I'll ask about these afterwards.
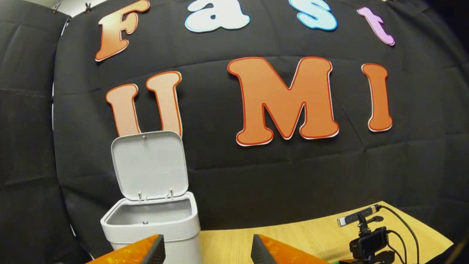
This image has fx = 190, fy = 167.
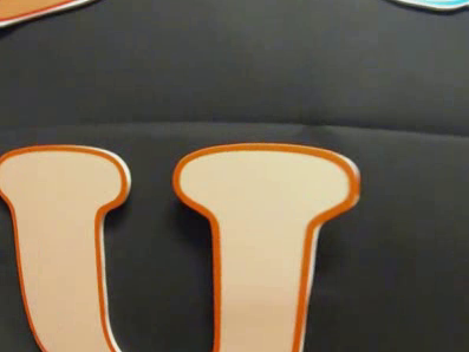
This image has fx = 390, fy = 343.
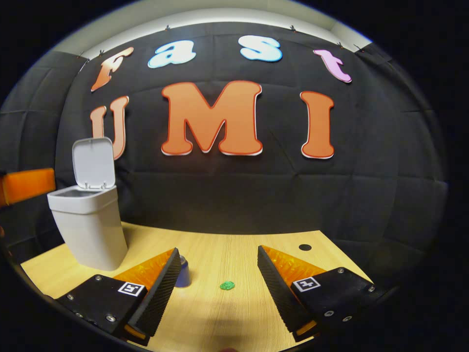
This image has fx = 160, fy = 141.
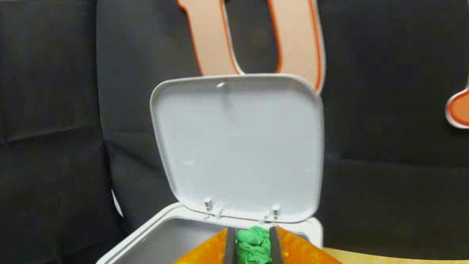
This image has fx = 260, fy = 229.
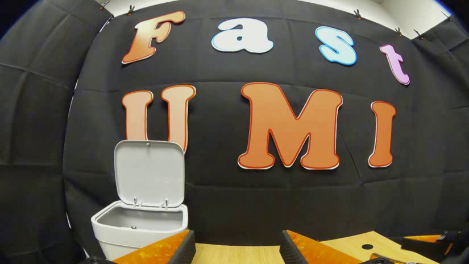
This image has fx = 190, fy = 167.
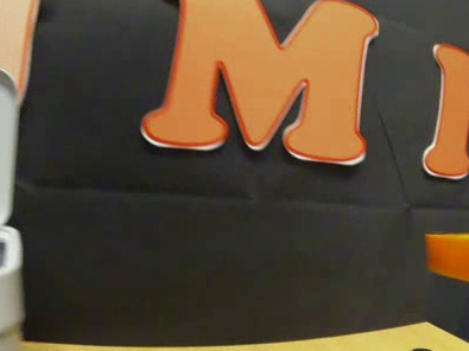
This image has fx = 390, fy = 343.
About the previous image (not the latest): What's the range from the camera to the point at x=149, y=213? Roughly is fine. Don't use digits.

forty-four centimetres

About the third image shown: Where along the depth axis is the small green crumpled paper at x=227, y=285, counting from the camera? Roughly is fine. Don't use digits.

thirty-one centimetres

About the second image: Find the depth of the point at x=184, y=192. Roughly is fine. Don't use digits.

thirty centimetres

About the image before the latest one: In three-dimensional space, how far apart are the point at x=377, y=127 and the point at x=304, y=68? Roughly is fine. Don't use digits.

forty centimetres

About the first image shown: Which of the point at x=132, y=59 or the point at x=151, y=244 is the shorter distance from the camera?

the point at x=151, y=244

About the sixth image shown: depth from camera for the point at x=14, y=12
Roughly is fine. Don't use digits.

forty-four centimetres

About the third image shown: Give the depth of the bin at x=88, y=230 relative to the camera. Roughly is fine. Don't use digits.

twenty-five centimetres

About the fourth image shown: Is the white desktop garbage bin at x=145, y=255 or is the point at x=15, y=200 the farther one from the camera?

the point at x=15, y=200

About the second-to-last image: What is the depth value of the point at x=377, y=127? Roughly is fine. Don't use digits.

fifty-seven centimetres

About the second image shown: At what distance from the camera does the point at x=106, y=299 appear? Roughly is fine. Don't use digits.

thirty-two centimetres

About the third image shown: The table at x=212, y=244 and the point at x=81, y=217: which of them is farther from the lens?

the table at x=212, y=244

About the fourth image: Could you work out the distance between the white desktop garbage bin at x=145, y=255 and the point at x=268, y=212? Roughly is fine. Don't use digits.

sixteen centimetres

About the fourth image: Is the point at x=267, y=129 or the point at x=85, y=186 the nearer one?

the point at x=267, y=129

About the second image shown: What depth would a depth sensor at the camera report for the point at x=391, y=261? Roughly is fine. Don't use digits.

twenty-nine centimetres

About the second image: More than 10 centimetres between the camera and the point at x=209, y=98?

yes

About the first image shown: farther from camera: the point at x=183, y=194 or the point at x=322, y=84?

the point at x=322, y=84

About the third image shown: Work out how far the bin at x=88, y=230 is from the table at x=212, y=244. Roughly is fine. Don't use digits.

forty-two centimetres

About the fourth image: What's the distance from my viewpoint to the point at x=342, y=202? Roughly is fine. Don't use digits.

forty-four centimetres

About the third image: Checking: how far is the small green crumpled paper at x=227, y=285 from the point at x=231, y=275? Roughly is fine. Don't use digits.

five centimetres

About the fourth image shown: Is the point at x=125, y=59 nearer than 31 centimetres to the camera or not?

no

